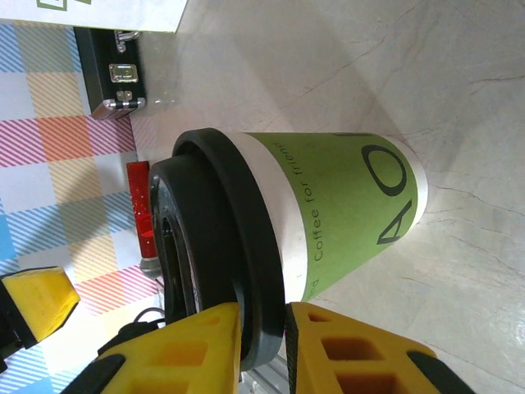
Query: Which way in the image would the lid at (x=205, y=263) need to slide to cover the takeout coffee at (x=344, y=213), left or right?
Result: right
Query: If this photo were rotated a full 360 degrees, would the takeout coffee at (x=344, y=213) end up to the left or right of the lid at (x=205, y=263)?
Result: right
